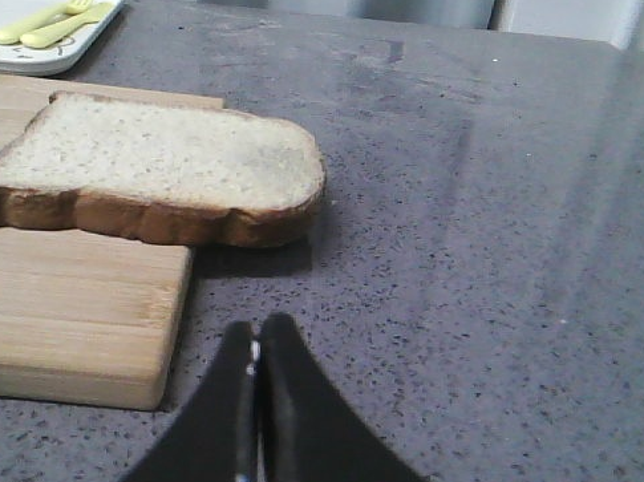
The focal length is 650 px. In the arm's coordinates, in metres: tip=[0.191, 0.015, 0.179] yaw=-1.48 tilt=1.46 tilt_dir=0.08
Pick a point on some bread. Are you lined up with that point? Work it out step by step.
Bread: pixel (153, 165)
Going straight down, the gripper lands: below the picture
Error right in the picture ≈ -0.044 m
Error up in the picture ≈ 0.165 m
Picture right, in the arm's axes = (cos(yaw), sin(yaw)) = (cos(-1.48), sin(-1.48)) = (0.091, -0.996)
Picture up, in the arm's axes = (-sin(yaw), cos(yaw)) = (0.996, 0.091)
Move = error right × picture right + error up × picture up = -0.044 × (0.091, -0.996) + 0.165 × (0.996, 0.091) = (0.160, 0.059) m
Goal = tip + move = (0.191, 0.015) + (0.160, 0.059) = (0.351, 0.074) m
Distance to move = √(0.160² + 0.059²) = 0.171 m
Lined up (within 0.02 m)? 0.171 ≥ 0.02, so no
